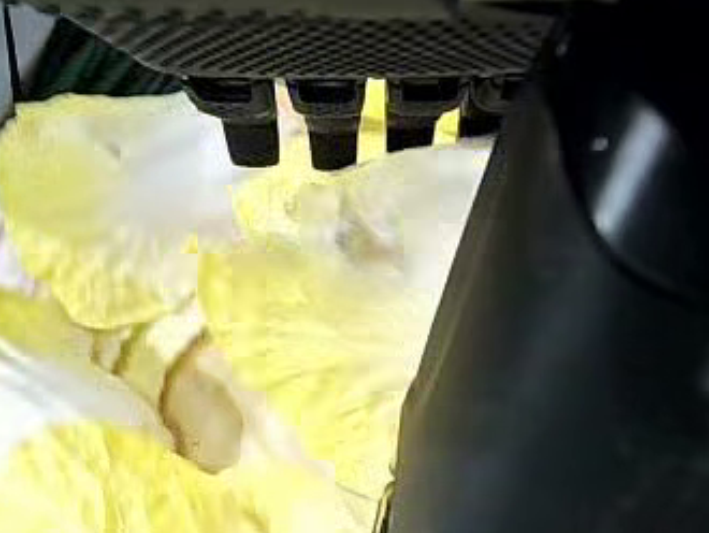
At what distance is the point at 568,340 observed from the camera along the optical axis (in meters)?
0.053

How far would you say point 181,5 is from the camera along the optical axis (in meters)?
0.066

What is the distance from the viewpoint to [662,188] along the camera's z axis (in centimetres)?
4.4

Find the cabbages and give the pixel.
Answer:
(78,413)

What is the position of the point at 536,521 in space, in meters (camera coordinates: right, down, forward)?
(0.018, 0.025, 0.064)

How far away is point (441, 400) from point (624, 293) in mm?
27

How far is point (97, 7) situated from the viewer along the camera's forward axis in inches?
2.61

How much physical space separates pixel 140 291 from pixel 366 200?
0.170 meters

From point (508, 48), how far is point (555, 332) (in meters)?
0.033

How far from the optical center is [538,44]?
67 mm

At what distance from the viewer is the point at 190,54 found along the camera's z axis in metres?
0.085

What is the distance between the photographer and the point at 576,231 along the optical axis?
49 millimetres

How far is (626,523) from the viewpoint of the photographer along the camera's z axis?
60mm

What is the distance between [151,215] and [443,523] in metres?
0.260

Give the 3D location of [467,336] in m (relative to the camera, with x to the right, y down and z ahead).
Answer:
(0.011, 0.007, 0.065)
